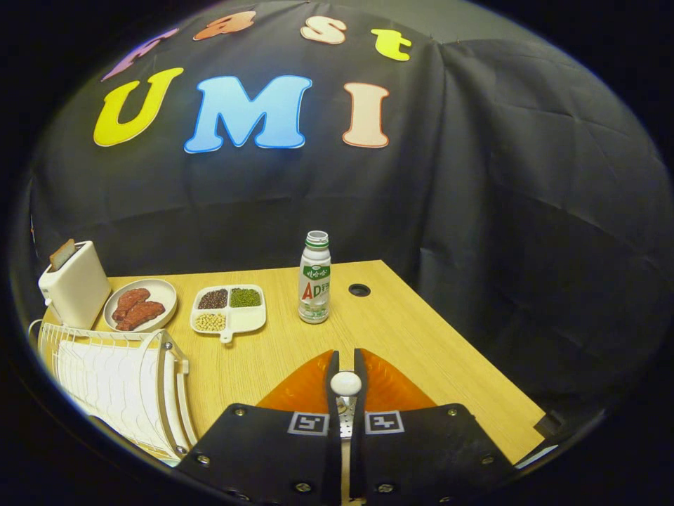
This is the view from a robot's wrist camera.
**Question:** Using depth, how far is the white drink bottle near (314, 278) from the spoon near (345, 384)? (in millimeters) Use a full sentence.
**Answer:** The straight-line distance between the white drink bottle near (314, 278) and the spoon near (345, 384) is 278 millimetres.

**Question:** Of the white drink bottle near (314, 278) and the spoon near (345, 384), which lies nearer to the camera? Use a full sentence.
**Answer:** For the white drink bottle near (314, 278) versus the spoon near (345, 384), closer to the camera is the spoon.

**Question:** Judging by depth only, is the spot at (170, 265) nearer to the viewer than the wooden table near (429, 365)?
**Answer:** No

**Question:** Estimate how far from the lens the spot at (324, 188) is. (in millimeters) Use a full sentence.
**Answer:** Seen from the camera, the spot at (324, 188) lies at a depth of 717 millimetres.

**Question:** Taking the spot at (493, 370) as the closer one, how much farther is the spot at (423, 330)? (in millimeters) Use a full sentence.
**Answer:** Along the optical axis, the spot at (423, 330) is offset behind the spot at (493, 370) by 123 millimetres.

**Question:** Camera distance of the spot at (255, 362)? (in millimeters) Use a full sentence.
**Answer:** Looking through the camera, the spot at (255, 362) is about 312 millimetres away.

**Question:** How far away from the viewer does the spot at (189, 350) sit? (in millimeters) Use a full sentence.
**Answer:** The distance from the camera to the spot at (189, 350) is 305 millimetres.

